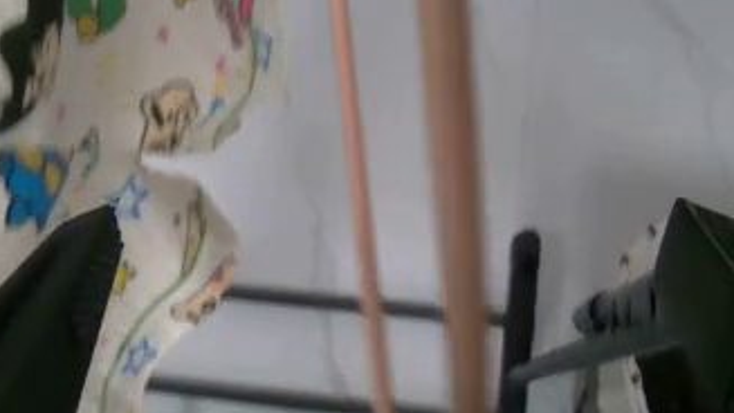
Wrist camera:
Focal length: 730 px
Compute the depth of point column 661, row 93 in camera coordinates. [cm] 110.7cm
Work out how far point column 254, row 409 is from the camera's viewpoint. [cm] 100.9cm
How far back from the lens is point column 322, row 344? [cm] 102.9cm
